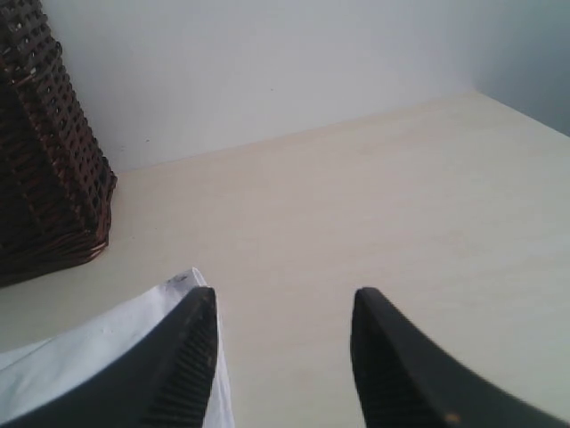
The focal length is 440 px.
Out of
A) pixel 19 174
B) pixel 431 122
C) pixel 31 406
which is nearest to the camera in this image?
pixel 31 406

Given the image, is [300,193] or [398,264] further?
[300,193]

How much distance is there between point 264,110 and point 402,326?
615 millimetres

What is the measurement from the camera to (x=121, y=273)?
1.573ft

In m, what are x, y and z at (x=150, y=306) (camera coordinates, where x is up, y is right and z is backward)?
(-0.104, -0.128, -0.424)

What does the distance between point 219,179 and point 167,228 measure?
0.118m

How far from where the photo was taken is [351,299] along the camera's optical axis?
1.250 feet

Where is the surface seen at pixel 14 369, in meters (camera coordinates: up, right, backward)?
(-0.143, -0.224, -0.368)

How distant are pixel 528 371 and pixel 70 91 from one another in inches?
23.47

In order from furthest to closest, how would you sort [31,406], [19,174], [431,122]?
1. [431,122]
2. [19,174]
3. [31,406]

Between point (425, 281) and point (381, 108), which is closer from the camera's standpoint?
point (425, 281)

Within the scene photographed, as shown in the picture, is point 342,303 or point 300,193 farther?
point 300,193

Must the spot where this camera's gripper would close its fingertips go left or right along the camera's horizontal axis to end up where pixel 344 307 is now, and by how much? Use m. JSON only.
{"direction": "right", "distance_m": 0.050}

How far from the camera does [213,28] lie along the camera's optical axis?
606 millimetres

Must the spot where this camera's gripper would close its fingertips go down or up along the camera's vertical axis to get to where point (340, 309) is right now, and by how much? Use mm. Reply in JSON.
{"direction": "down", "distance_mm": 62}

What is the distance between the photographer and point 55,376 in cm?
35.8

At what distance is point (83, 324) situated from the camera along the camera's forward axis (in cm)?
42.0

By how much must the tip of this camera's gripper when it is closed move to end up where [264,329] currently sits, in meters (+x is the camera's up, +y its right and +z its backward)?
(-0.077, -0.017, -0.250)

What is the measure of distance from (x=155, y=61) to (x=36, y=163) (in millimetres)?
240

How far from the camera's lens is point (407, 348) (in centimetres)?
8.5

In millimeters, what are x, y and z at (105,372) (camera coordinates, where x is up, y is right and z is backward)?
(-30, -31, -76)

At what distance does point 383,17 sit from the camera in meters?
0.627

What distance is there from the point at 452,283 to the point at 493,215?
10.9 cm

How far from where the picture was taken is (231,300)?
40.9cm

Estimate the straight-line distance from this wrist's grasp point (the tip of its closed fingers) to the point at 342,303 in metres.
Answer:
0.270

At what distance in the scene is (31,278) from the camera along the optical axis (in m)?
0.503

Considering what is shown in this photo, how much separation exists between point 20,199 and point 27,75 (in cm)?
12.7
